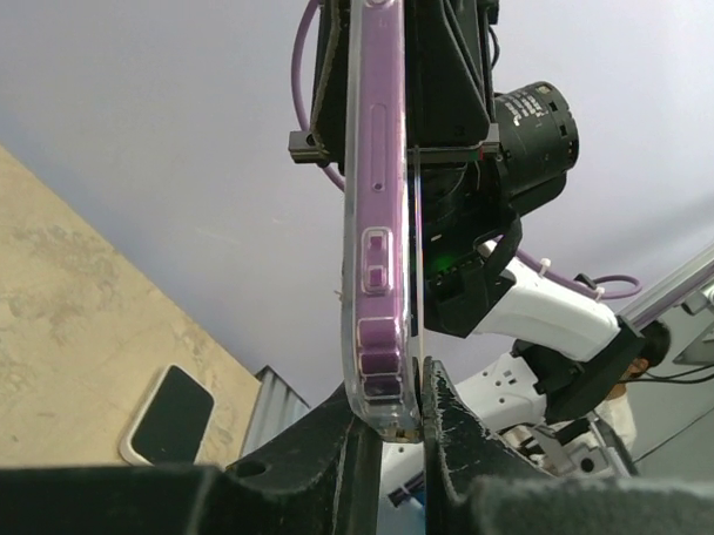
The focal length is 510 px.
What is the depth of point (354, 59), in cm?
10.0
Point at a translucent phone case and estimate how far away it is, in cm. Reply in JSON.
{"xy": [378, 364], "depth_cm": 8.4}
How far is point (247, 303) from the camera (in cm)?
72.8
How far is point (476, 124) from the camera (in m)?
0.17
